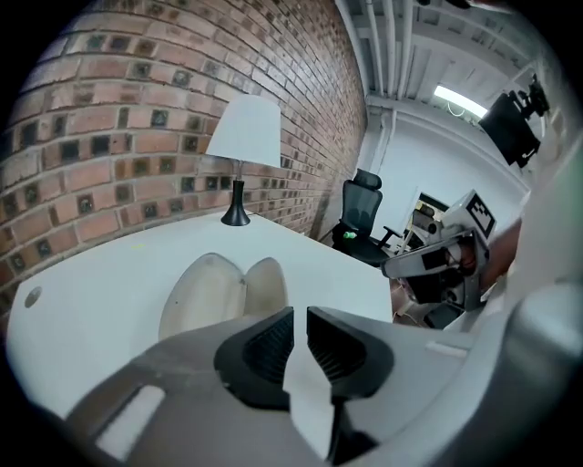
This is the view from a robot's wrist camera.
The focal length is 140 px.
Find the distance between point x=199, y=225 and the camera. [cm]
36.0
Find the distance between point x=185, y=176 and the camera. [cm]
31.9
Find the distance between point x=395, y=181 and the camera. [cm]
192.2
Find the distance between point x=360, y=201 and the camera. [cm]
129.1
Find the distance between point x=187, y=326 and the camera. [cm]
12.0
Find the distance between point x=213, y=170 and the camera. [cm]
38.9
